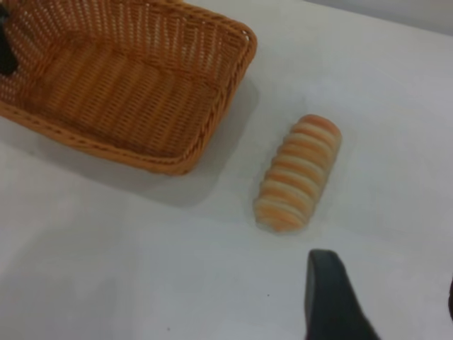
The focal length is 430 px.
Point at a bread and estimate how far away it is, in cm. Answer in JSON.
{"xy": [294, 180], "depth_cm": 44.9}
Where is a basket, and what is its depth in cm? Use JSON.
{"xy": [129, 81], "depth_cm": 55.9}
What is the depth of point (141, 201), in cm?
48.8
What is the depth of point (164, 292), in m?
0.44
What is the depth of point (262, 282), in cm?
43.9
